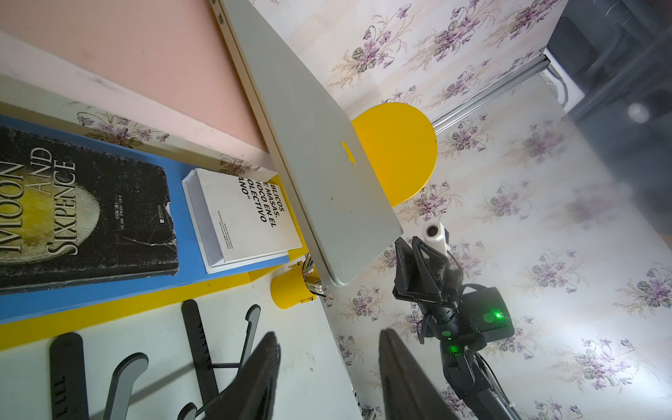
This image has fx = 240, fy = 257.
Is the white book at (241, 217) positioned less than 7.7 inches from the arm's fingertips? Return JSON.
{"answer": false}

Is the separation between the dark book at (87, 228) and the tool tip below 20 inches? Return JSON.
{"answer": true}

